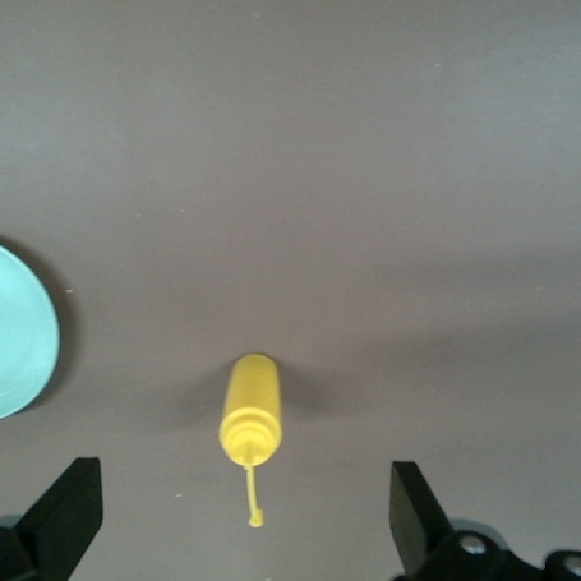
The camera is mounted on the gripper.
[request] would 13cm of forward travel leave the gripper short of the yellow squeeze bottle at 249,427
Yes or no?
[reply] Yes
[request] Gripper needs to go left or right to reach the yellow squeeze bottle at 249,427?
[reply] Left
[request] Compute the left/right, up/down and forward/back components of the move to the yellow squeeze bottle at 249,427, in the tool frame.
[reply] 1.3cm to the left, 6.8cm down, 20.8cm forward
